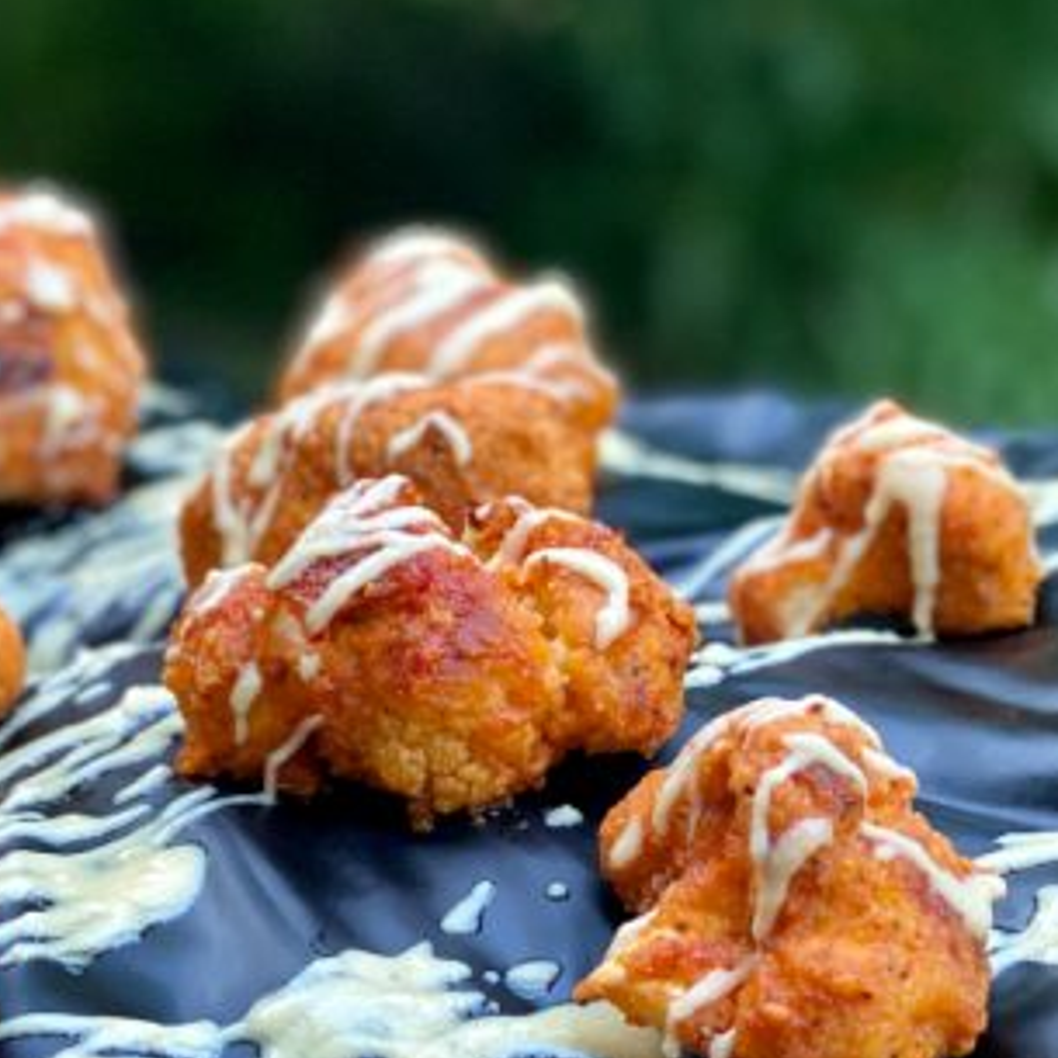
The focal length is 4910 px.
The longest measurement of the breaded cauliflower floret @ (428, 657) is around 6.2cm.
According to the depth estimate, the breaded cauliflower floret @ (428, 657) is 57.2cm from the camera.
